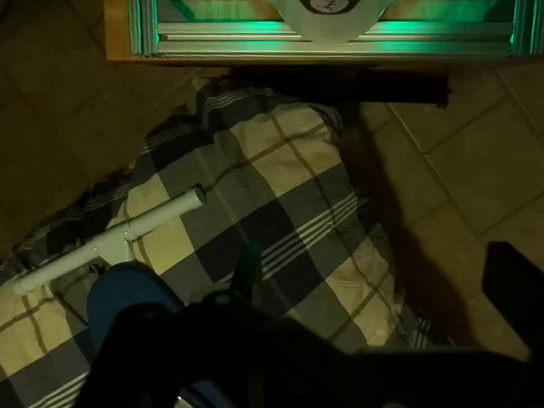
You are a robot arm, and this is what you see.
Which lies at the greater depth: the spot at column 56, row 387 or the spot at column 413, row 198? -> The spot at column 413, row 198.
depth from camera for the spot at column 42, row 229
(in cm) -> Roughly 79.8 cm.
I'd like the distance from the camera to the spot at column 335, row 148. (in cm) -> Roughly 68.6 cm.
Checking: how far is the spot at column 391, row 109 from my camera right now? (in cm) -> Roughly 114.6 cm.
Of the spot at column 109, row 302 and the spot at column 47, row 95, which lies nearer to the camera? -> The spot at column 109, row 302.
